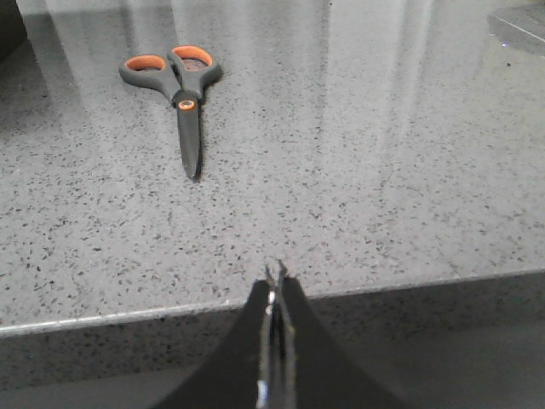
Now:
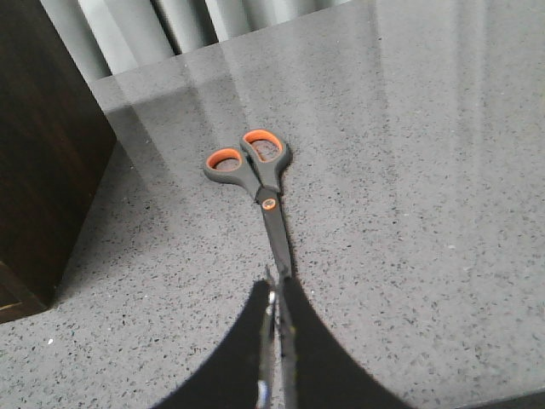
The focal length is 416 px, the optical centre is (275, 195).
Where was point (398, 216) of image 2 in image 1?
[320, 134]
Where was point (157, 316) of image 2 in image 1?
[27, 189]
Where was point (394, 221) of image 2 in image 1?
[316, 137]
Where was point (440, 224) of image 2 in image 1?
[361, 144]
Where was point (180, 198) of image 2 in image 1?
[85, 93]
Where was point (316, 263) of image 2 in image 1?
[226, 162]
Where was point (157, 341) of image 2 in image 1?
[19, 211]
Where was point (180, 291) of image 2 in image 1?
[61, 170]
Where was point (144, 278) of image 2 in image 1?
[20, 154]
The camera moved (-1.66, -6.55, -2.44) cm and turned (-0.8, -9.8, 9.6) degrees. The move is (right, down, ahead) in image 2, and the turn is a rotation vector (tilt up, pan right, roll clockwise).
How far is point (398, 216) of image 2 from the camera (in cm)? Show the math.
Same point in image 1: (320, 134)
Lens distortion: small
Corrected for the turn = (320, 134) rotated by (0.8, 9.8, -9.6) degrees = (382, 113)
Disparity in y = 113 - 216 = -103 px
Pixels from centre = 113 - 195 = -82 px
Depth = (focal length * move down - pixels from centre * move ahead) / disparity = (416 * (-6.55) - (-82) * (-2.44)) / (-103) = (-2724.8 - 200.08) / (-103) = -2924.88 / (-103) = 28.4 cm
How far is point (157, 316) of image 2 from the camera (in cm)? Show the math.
Same point in image 1: (27, 189)
Lens distortion: small
Corrected for the turn = (27, 189) rotated by (0.8, 9.8, -9.6) degrees = (117, 216)
Disparity in y = 216 - 316 = -100 px
Pixels from centre = 216 - 195 = 21 px
Depth = (focal length * move down - pixels from centre * move ahead) / disparity = (416 * (-6.55) - 21 * (-2.44)) / (-100) = (-2724.8 - (-51.24)) / (-100) = -2673.56 / (-100) = 26.7 cm
